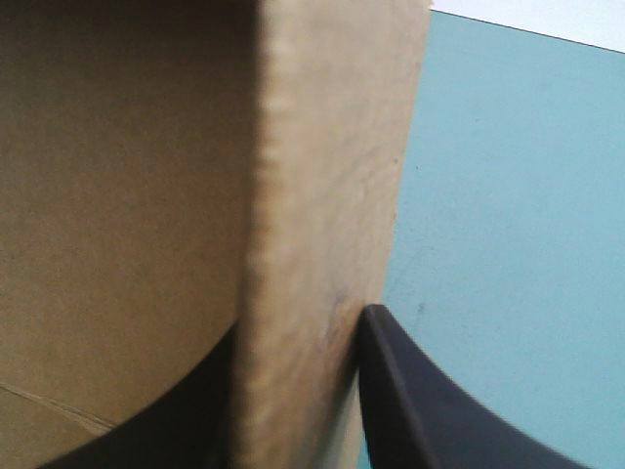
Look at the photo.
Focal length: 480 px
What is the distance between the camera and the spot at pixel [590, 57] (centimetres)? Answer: 55.7 centimetres
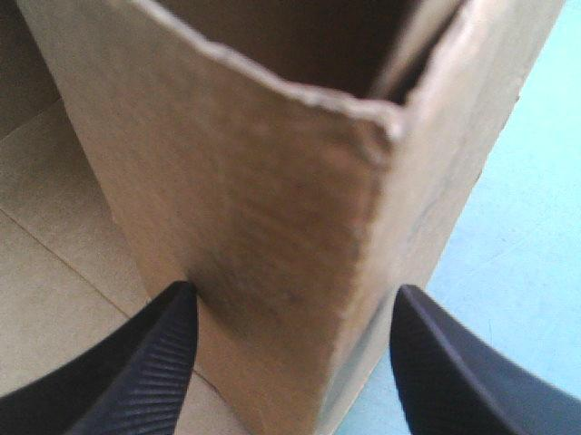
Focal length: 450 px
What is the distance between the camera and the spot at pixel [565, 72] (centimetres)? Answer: 34.7 centimetres
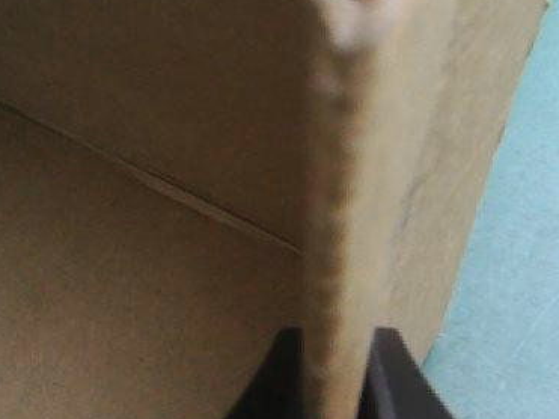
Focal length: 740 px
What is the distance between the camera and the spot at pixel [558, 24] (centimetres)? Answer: 31.0 centimetres
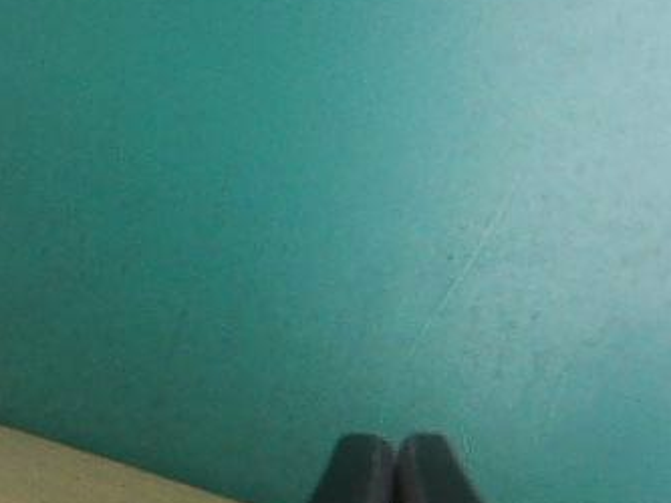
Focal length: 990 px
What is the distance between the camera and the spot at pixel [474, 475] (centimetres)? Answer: 29.6 centimetres
